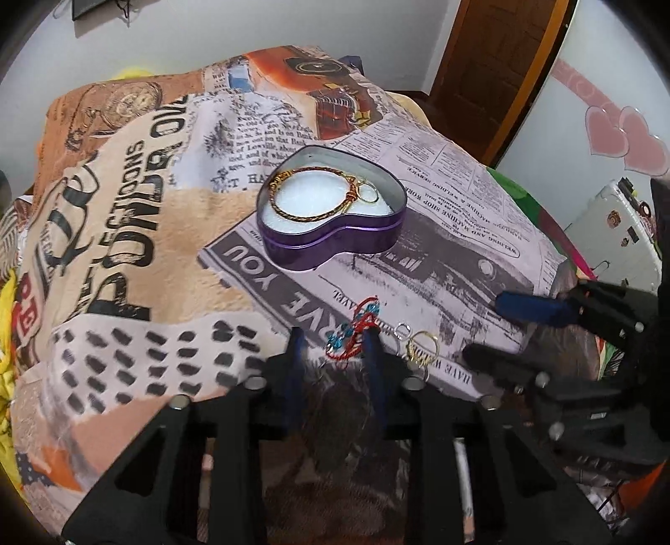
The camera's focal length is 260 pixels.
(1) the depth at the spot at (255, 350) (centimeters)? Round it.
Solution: 12 centimeters
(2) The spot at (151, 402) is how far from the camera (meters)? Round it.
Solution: 0.08 meters
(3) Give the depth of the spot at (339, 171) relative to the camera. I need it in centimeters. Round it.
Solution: 19 centimeters
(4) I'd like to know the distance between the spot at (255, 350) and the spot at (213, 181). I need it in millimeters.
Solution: 147 millimeters
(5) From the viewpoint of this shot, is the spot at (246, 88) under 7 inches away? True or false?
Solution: false
